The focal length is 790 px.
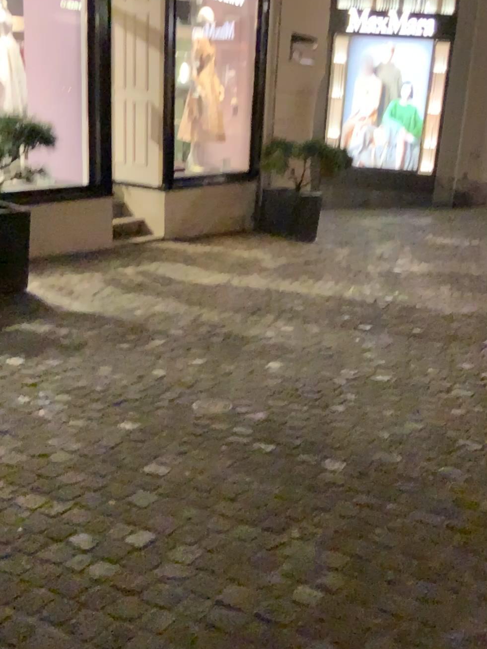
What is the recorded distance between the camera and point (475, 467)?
3026mm

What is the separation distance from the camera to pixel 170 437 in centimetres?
329

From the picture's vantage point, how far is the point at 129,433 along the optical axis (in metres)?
3.32

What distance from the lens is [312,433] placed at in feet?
11.0

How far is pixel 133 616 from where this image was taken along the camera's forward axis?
6.73 feet

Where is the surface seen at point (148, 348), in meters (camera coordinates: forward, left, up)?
(4.71, 0.57, -0.14)

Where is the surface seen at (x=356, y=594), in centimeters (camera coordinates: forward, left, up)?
(217, -32, -76)

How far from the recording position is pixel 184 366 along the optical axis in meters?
4.34

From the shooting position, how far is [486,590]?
219cm

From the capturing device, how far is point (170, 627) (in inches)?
78.8

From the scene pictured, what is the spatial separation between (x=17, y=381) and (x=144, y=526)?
1.72 meters

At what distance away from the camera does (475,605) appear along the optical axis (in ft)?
6.95

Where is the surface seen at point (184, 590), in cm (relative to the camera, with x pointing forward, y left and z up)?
(218, 16, -74)
